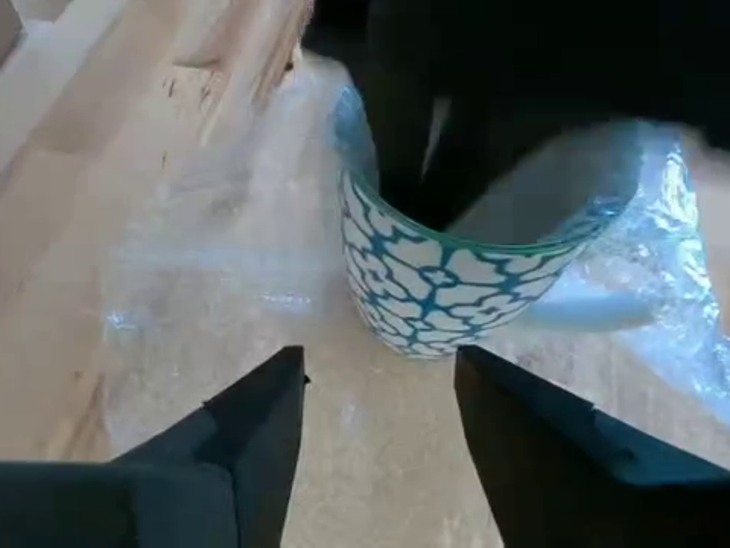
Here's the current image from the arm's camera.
Now find how far the white mug at (x=441, y=297) is from the point at (x=151, y=346). No need to be exact. ~13cm
depth of the white mug at (x=441, y=297)
No need to be exact. Depth: 15cm.
camera to the point at (x=98, y=169) distance pls
No need to be exact. The camera is 25cm from the point at (x=98, y=169).
Ranking the point at (x=151, y=346) and the point at (x=382, y=270) by distance from the camera, which comes out farther? It would be the point at (x=151, y=346).
How far is the point at (x=414, y=500) from where the picture was taken? No need to be exact. Close to 19cm.
Taking the point at (x=551, y=422) as the reference, how far behind it is the point at (x=95, y=404) in depth? No need to be exact. That's about 12cm.
Compute the depth of the point at (x=418, y=387) in camera coordinates. No need to be exact. 21cm from the camera.
